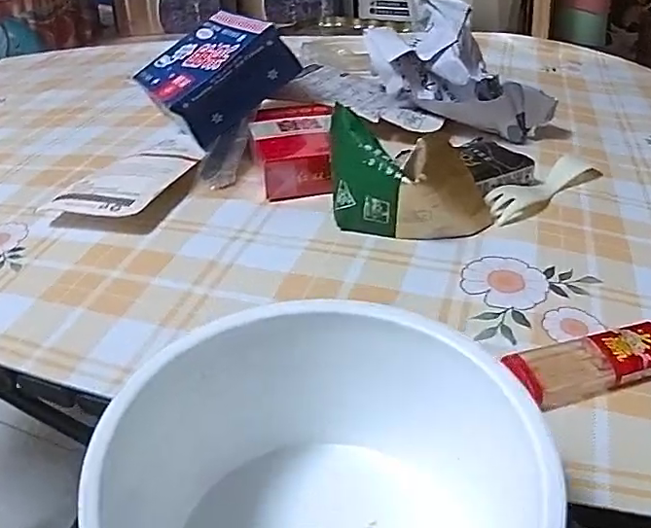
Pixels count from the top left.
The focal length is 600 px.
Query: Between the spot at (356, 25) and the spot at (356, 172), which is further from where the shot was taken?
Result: The spot at (356, 25).
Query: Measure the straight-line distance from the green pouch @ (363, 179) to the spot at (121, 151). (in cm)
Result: Approximately 20.5 cm.
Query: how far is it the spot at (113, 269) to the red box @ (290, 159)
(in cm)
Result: Approximately 10.6 cm.
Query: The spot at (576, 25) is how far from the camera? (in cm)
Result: Approximately 62.0 cm.
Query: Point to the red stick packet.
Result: (616, 359)
